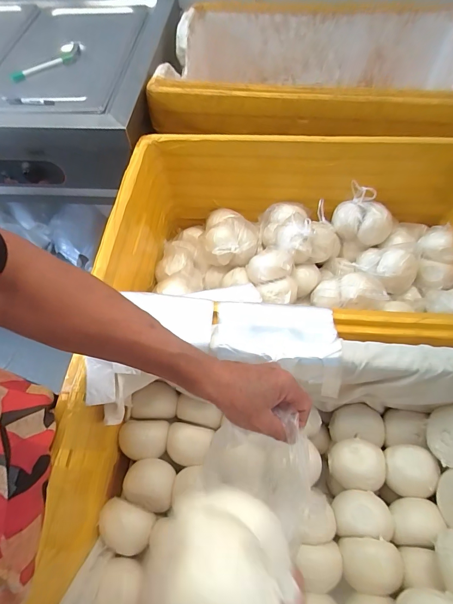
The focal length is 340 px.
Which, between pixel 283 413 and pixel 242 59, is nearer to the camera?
pixel 283 413

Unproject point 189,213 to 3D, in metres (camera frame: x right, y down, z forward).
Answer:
(-0.097, -0.233, 0.904)

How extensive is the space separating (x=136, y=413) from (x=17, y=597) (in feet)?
1.022

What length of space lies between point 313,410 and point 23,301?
0.485 metres

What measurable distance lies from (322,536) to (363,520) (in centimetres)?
6.7

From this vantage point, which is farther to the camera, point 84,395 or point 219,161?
point 219,161

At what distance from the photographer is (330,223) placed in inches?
31.74

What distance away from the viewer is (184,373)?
319mm

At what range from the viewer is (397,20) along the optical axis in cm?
86.9

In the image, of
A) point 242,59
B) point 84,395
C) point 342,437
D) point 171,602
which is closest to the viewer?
point 171,602

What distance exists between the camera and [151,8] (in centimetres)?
99.7

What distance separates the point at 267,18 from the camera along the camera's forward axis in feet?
3.008

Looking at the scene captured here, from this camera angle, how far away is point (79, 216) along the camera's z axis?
4.078 ft

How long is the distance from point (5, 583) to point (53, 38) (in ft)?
4.039

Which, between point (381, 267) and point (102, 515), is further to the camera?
point (381, 267)

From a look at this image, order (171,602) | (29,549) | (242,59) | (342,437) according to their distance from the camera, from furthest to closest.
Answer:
1. (242,59)
2. (342,437)
3. (29,549)
4. (171,602)

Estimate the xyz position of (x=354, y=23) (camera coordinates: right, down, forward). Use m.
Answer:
(0.334, -0.730, 0.898)

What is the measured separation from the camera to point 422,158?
2.204ft

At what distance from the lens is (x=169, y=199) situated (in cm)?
86.7

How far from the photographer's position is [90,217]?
4.111ft

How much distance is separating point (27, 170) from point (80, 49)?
14.86 inches

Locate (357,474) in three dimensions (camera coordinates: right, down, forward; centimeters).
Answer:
(21.1, 27.6, 55.0)

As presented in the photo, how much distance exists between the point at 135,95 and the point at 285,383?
79.7 centimetres
